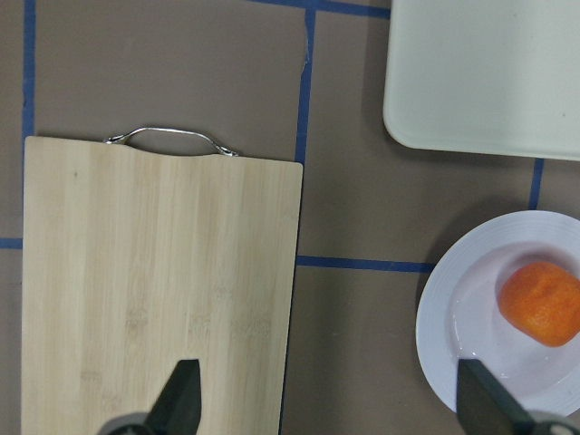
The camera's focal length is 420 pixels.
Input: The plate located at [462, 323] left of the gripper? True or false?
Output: False.
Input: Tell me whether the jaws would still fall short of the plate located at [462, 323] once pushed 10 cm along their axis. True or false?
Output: True.
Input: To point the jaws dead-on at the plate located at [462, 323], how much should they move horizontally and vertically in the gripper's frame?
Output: 15.7 cm right and 7.8 cm down.
